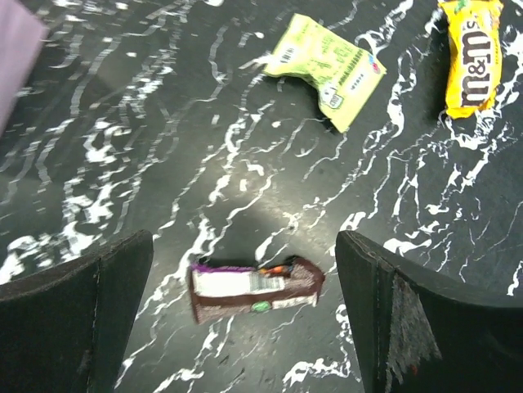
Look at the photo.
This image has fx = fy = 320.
Along where the gripper points, the separation between its tips and the green packet at (324, 66) is 198 mm.
The image puts the dark brown bar at a depth of 279 mm.
The straight-line distance between the gripper tips and the yellow packet at (473, 53) is 293 mm.
To line up with the green packet at (324, 66), the gripper must shift right.
